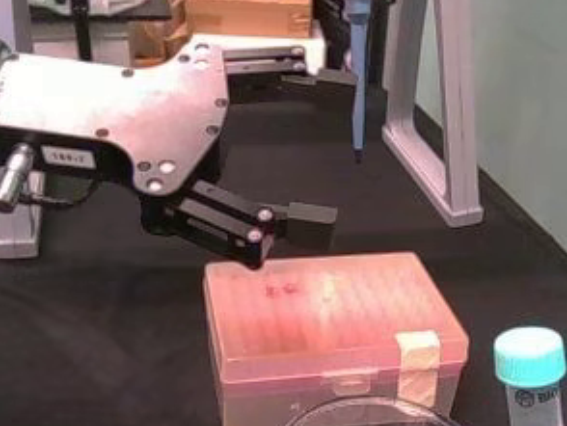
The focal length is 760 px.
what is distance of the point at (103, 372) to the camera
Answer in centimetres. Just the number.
39.5
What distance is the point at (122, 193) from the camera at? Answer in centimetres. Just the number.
56.6
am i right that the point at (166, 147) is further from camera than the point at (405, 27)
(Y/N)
N
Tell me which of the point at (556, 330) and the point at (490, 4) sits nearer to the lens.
point at (556, 330)
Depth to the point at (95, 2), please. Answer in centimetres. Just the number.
122.1
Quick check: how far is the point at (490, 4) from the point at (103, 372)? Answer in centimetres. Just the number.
117.4
